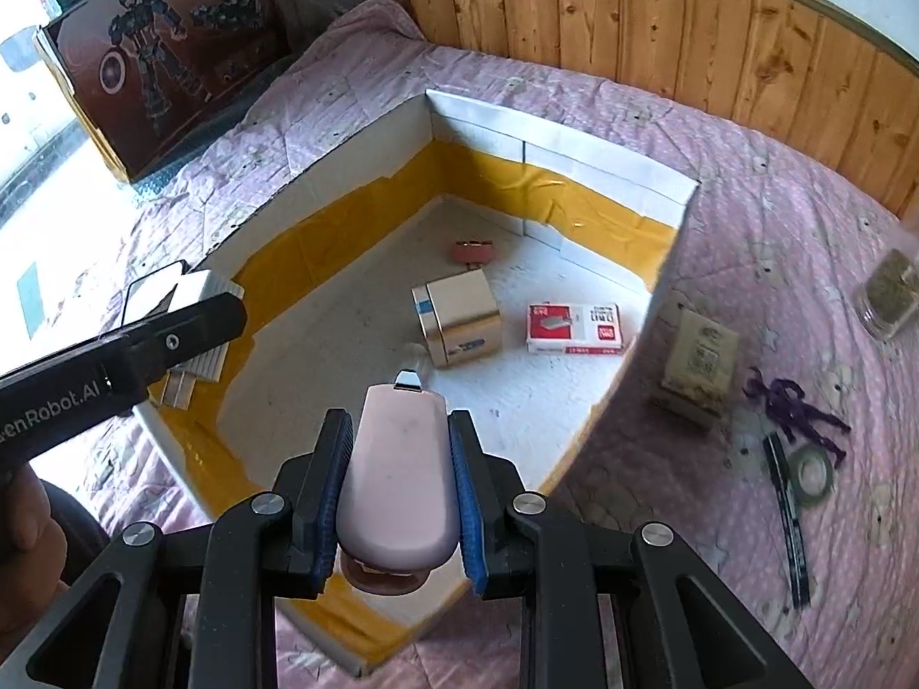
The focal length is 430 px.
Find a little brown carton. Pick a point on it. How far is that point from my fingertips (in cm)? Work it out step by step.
Where the fingertips would meet: pixel (400, 429), depth ≈ 12.9 cm
Little brown carton: pixel (457, 316), depth ≈ 27.2 cm
Forward = object depth − fingertip depth = 27.2 − 12.9 = 14.3 cm
Right of the fingertips ≈ 3.7 cm
Down from the fingertips ≈ -3.3 cm
Straight-line distance = √(forward² + right² + down²) = √(14.3² + 3.7² + (-3.3)²) = 15.1 cm
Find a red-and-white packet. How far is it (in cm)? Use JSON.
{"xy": [573, 330], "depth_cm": 28.3}
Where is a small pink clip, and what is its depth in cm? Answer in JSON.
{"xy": [474, 249], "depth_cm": 34.6}
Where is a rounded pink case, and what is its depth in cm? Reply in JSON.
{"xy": [397, 467], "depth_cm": 9.9}
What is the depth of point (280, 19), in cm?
70.8
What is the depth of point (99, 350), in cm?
9.1
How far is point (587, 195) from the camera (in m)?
0.276
